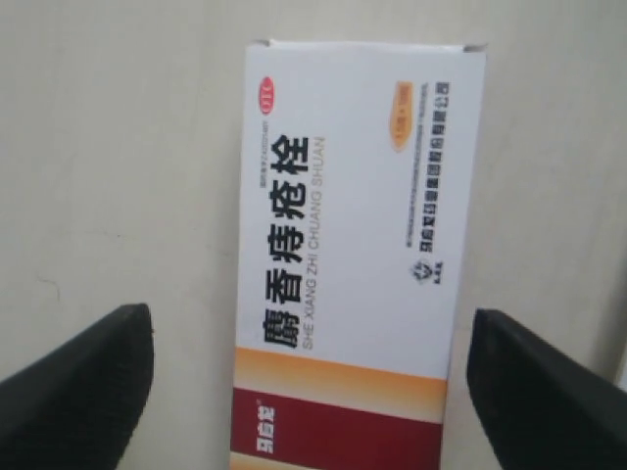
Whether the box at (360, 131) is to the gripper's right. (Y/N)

Y

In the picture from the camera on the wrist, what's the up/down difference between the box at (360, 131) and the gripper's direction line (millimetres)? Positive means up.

49

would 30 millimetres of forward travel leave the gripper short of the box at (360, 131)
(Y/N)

N

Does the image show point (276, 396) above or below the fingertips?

below

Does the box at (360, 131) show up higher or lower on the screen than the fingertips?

higher

